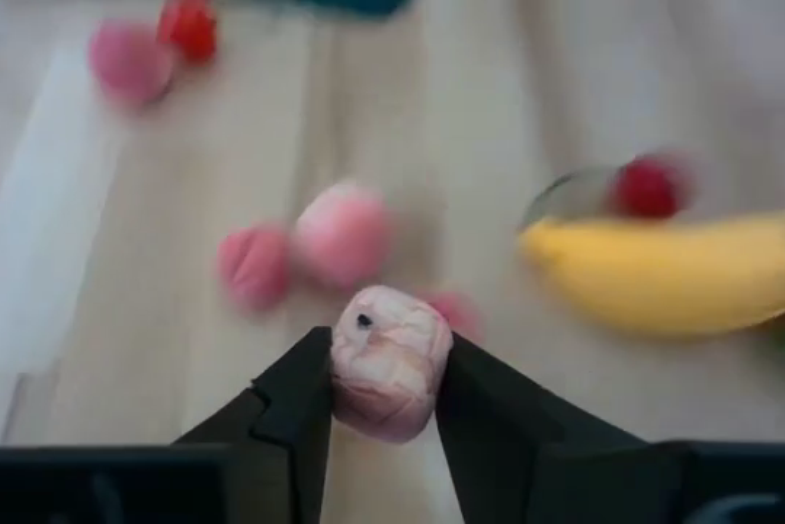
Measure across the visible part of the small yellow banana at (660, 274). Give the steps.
Actual span ≈ 3.7 cm
Opposite edges: (659, 222), (662, 334)
Span in the image = √((662 - 659)² + (334 - 222)²) = 112 px
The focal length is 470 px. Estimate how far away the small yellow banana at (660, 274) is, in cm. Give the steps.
Distance from the camera = focal length × actual span / span in the image = 470 × 3.7 / 112 = 15.5 cm
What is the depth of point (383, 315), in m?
0.092
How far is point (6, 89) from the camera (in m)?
0.211
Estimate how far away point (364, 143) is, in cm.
19.9
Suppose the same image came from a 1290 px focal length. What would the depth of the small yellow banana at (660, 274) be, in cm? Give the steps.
Distance from the camera = focal length × actual span / span in the image = 1290 × 3.7 / 112 = 42.6 cm
